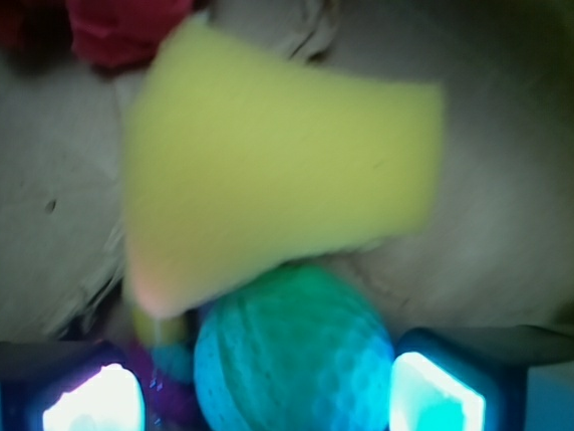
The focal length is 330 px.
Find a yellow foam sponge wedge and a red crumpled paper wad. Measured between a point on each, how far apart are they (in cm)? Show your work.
Yellow foam sponge wedge: at (272, 181), depth ≈ 5.1 cm
Red crumpled paper wad: at (112, 30), depth ≈ 6.3 cm
Difference across the image ≈ 4.5 cm
Depth difference = 6.3 - 5.1 = 1.2 cm
Total distance = √(difference across the image² + depth difference²) = √(4.5² + 1.2²) = 4.7 cm
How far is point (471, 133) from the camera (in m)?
0.080
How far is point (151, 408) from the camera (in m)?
0.077
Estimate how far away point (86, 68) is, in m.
0.079
